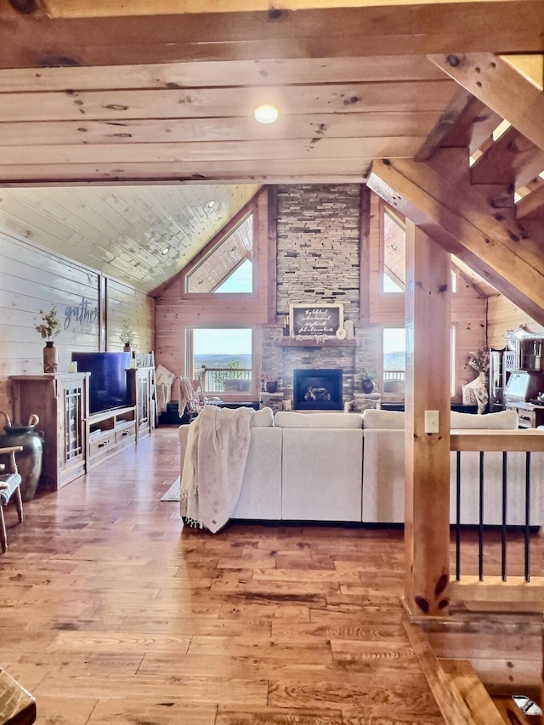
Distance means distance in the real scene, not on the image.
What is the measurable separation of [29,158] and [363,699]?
288 centimetres

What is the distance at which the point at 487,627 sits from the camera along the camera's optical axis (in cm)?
213

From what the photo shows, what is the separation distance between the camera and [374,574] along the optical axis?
2.56 metres

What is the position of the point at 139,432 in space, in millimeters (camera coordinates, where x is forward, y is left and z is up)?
(6695, 2200, -1160)

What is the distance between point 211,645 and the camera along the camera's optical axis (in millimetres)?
1910

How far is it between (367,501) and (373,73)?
9.34 feet

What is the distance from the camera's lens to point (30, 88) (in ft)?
4.85

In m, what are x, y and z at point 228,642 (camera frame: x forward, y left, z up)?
(1.93, 0.21, -1.34)

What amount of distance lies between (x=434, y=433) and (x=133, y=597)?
75.4 inches

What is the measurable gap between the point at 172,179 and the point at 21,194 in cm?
246

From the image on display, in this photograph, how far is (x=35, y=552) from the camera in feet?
9.30

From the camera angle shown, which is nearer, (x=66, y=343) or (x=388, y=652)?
(x=388, y=652)

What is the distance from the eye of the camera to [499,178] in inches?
70.5

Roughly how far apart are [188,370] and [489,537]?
21.7ft

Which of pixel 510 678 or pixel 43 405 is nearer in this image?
pixel 510 678

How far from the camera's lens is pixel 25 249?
167 inches

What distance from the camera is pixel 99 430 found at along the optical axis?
17.8 ft

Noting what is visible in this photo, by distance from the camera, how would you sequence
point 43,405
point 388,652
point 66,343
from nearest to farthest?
point 388,652 → point 43,405 → point 66,343

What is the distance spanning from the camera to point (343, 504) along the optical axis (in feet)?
10.7

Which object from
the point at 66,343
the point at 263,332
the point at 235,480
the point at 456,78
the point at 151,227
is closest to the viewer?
the point at 456,78

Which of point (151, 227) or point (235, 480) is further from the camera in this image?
point (151, 227)

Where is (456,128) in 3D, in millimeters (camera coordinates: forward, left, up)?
(1678, -771, 975)

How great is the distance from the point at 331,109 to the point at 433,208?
0.64 metres
